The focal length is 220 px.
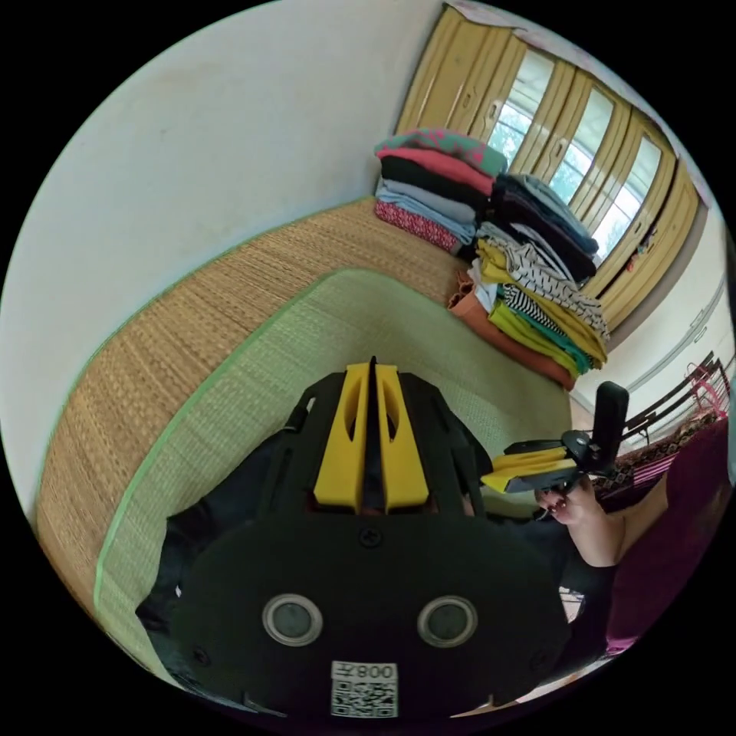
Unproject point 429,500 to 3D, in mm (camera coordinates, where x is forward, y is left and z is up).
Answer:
(62, -19, -40)

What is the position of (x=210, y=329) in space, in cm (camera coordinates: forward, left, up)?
(32.8, 29.8, 8.5)

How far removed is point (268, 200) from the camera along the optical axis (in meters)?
0.462

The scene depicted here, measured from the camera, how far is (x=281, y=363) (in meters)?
0.340

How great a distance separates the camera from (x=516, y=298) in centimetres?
41.0

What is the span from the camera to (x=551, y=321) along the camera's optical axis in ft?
1.315

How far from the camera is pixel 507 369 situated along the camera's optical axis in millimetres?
484

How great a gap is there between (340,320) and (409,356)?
0.501 feet

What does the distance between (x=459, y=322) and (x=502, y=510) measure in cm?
43.5

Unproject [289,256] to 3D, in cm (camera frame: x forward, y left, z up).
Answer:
(48.1, 21.1, 30.4)

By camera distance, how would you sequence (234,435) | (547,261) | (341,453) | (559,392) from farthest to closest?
(559,392)
(547,261)
(234,435)
(341,453)

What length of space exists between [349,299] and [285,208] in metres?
0.439

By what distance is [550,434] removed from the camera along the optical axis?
415 millimetres

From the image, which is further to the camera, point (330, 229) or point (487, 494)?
point (330, 229)

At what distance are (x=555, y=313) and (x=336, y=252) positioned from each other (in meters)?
0.583

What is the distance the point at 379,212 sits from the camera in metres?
0.706

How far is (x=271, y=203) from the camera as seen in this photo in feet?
1.573

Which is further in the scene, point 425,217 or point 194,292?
point 425,217

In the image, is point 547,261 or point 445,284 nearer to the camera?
point 547,261

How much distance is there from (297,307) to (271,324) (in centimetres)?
6.8

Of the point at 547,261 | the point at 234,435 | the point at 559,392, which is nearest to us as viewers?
the point at 234,435

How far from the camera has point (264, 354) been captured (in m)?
0.338

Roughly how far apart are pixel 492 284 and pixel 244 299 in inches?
21.44
